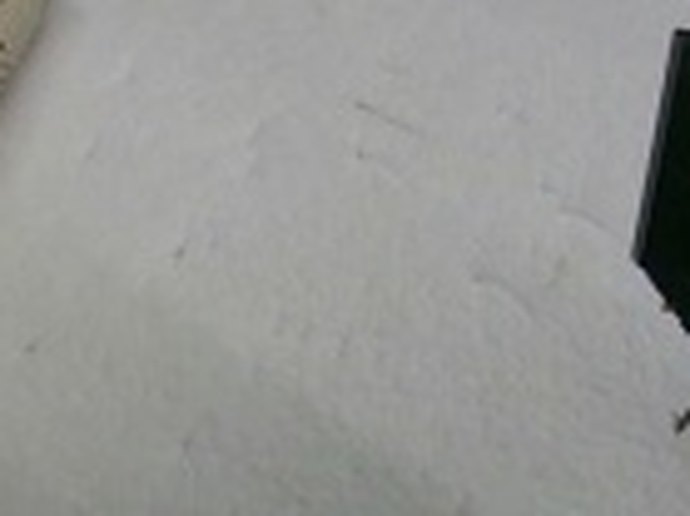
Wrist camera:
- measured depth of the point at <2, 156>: 7.2 inches
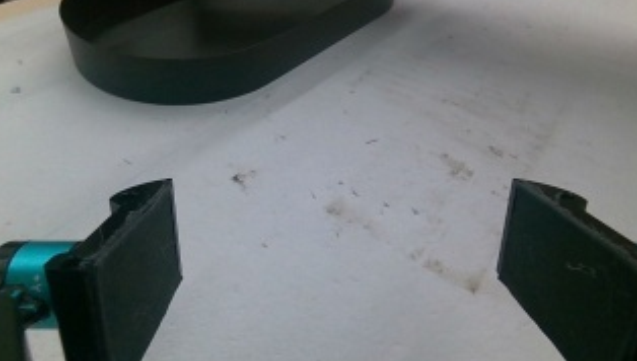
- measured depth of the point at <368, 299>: 6.8 inches
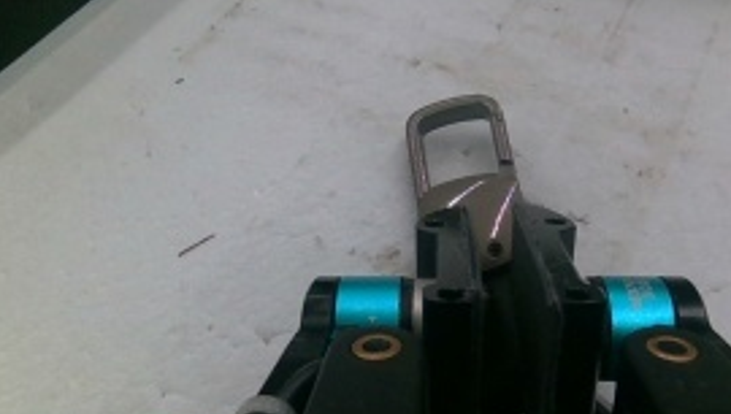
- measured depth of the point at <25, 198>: 5.6 inches
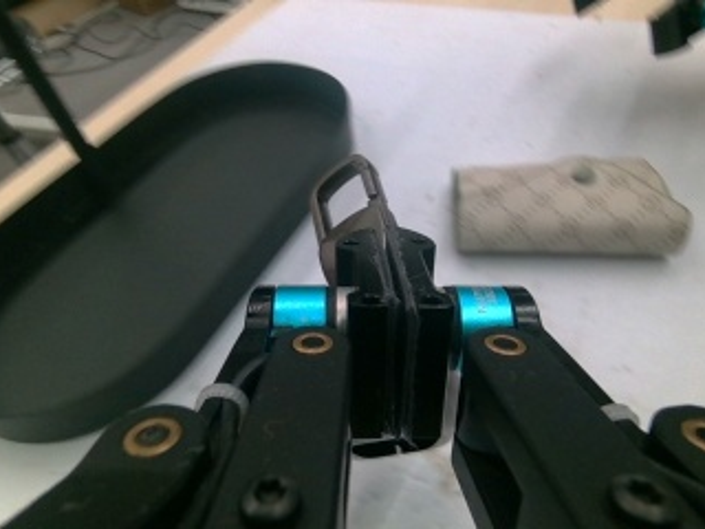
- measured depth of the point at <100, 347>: 9.7 inches
